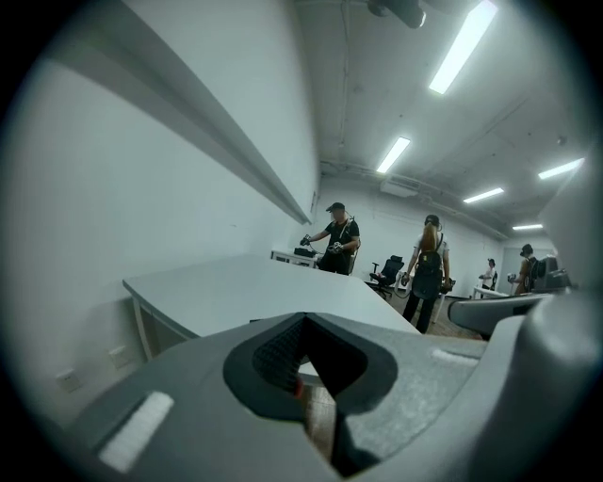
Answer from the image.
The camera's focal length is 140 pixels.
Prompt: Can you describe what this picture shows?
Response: A wide-angle view past a grey gripper shows a white-walled room with a pale table and several people standing farther back, some wearing caps and holding devices.

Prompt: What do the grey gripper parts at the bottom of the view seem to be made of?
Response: Hard plastic, it seems

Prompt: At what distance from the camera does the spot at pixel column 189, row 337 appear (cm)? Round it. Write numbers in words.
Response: Twenty-two centimetres

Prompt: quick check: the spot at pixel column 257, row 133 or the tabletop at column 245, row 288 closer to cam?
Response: The tabletop at column 245, row 288

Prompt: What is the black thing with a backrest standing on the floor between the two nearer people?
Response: It is an office chair.

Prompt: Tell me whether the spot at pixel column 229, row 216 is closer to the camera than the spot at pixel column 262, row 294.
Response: No

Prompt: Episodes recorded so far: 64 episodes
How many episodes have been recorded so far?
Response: 64 episodes

